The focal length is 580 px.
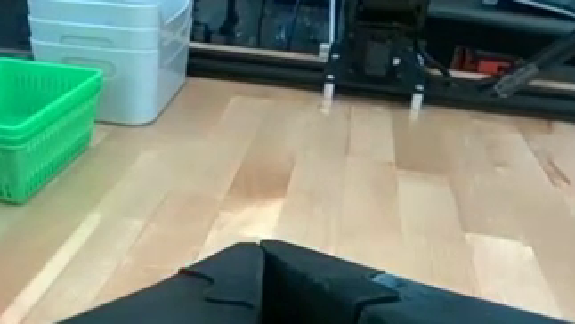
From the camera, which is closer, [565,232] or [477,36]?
[565,232]

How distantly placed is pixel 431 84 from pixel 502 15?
0.25m

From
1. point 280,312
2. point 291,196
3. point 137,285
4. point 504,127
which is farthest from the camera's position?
point 504,127

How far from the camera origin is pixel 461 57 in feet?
3.39

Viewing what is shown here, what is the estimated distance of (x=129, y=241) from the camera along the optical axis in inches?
16.60

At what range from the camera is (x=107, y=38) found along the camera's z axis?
569mm

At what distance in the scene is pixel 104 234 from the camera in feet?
1.40

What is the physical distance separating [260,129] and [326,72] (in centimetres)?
15.1

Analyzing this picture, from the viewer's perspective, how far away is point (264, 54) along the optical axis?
0.83 meters

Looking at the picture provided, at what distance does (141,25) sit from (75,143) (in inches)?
5.42

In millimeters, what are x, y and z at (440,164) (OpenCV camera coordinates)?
(155, 3, 626)

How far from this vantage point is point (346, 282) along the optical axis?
7.6 centimetres

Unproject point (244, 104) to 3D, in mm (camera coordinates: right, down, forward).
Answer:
(-56, -72, 725)

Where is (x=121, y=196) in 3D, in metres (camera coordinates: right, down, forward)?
(-0.142, 0.030, 0.481)

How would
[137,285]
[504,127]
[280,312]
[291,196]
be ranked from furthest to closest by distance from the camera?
[504,127] > [291,196] > [137,285] > [280,312]

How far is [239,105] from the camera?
0.72 m

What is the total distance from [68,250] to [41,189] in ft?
0.31

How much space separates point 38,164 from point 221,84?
375 millimetres

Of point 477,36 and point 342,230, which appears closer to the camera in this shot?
point 342,230

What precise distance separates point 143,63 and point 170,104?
0.12 m

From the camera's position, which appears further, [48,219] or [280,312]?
[48,219]

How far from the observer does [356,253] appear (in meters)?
0.45

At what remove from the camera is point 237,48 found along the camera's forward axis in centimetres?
84.7
